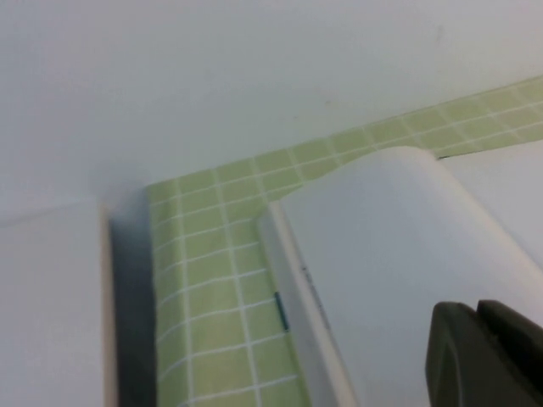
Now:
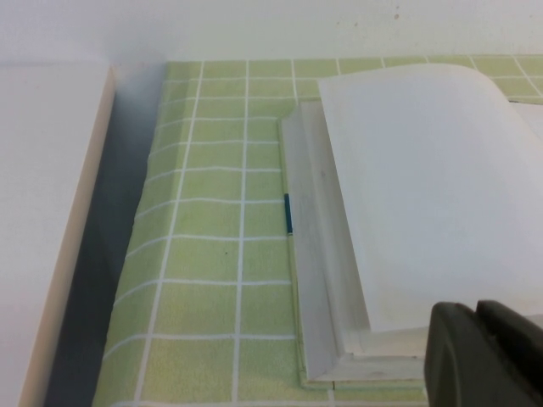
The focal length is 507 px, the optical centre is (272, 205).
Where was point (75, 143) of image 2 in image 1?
[89, 287]
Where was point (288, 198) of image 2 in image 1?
[278, 296]
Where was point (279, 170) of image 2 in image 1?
[265, 270]
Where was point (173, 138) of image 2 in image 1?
[169, 260]
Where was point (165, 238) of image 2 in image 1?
[185, 359]
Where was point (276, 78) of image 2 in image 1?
[242, 178]
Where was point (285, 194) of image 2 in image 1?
[275, 292]
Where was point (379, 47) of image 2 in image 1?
[323, 128]
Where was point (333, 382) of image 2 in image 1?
out of view
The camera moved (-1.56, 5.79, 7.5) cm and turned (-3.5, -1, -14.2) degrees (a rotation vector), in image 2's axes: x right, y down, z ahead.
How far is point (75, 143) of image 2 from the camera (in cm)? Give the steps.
In image 1: (89, 287)
Lens distortion: small
With the camera's turn undone = (89, 287) rotated by (3.5, 1, 14.2) degrees = (89, 210)
Shift in y = 210 - 143 = 67 px
Pixels from centre = 210 - 205 = 5 px
Depth = (focal length * move down - pixels from centre * move ahead) / shift = (507 * 5.79 - 5 * 7.5) / 67 = (2935.53 - 37.5) / 67 = 2898.03 / 67 = 43.3 cm
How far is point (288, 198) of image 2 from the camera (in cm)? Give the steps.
In image 1: (278, 296)
Lens distortion: small
With the camera's turn undone = (278, 296) rotated by (3.5, 1, 14.2) degrees = (268, 264)
Shift in y = 264 - 198 = 66 px
Pixels from centre = 264 - 205 = 59 px
Depth = (focal length * move down - pixels from centre * move ahead) / shift = (507 * 5.79 - 59 * 7.5) / 66 = (2935.53 - 442.5) / 66 = 2493.03 / 66 = 37.8 cm
